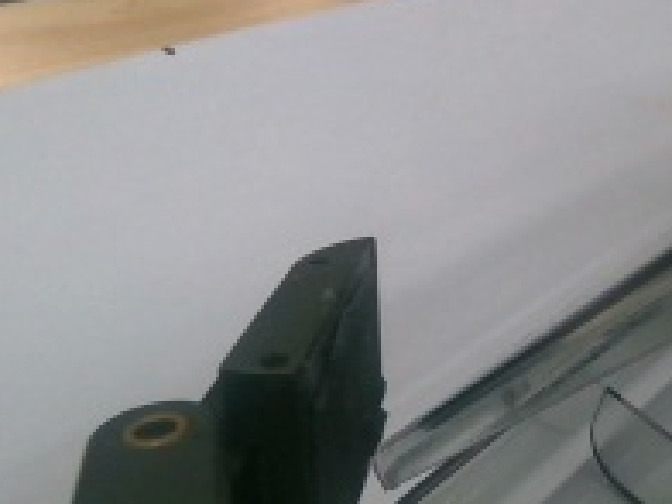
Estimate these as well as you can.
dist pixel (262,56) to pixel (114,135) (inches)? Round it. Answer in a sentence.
Pixel (262,56) and pixel (114,135) are 3 inches apart.

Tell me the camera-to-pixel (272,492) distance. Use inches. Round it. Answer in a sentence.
Looking through the camera, pixel (272,492) is about 3 inches away.

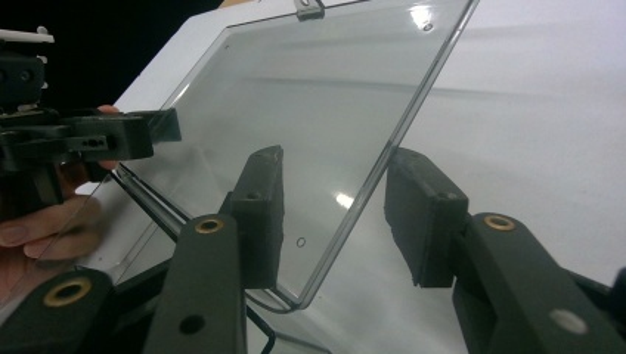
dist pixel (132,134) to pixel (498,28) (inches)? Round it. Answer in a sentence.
Pixel (132,134) and pixel (498,28) are 8 inches apart.

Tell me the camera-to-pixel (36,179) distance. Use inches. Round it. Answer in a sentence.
Looking through the camera, pixel (36,179) is about 8 inches away.

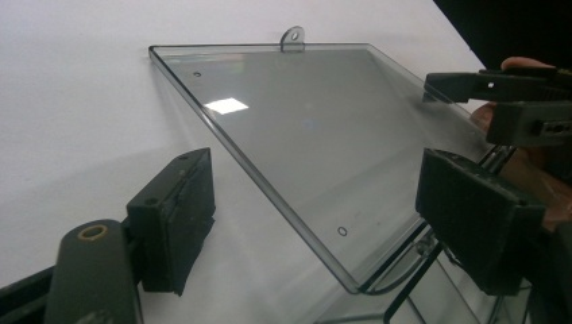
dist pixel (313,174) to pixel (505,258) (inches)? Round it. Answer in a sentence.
Pixel (313,174) and pixel (505,258) are 4 inches apart.

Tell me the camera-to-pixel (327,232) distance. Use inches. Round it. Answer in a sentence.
Looking through the camera, pixel (327,232) is about 5 inches away.

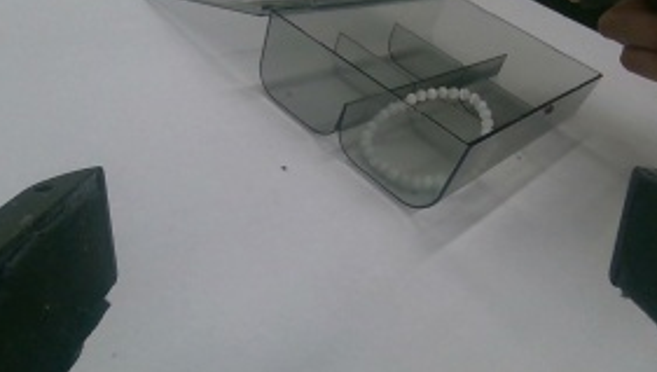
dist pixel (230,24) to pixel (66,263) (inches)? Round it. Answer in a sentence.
Pixel (230,24) and pixel (66,263) are 11 inches apart.

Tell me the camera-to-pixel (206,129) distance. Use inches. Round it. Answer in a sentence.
Looking through the camera, pixel (206,129) is about 9 inches away.

